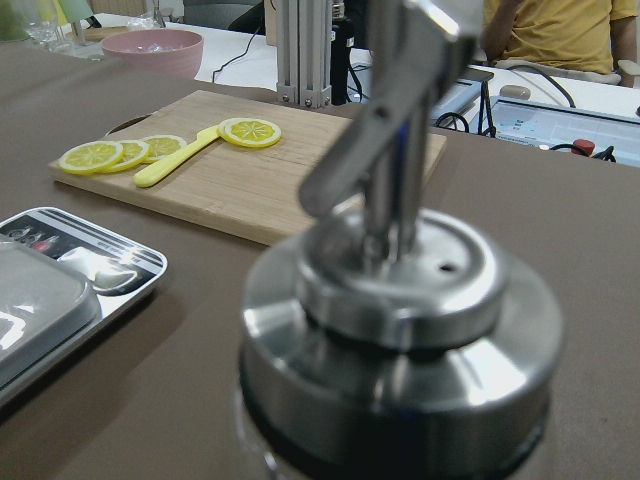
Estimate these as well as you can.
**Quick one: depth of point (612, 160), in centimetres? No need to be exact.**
57 cm

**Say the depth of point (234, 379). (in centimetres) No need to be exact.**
26 cm

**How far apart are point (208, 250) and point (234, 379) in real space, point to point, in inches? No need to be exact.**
5 in

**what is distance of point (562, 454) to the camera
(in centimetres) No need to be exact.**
23 cm

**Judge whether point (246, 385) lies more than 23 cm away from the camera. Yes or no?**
no

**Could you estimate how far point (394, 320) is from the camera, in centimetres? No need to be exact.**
14 cm

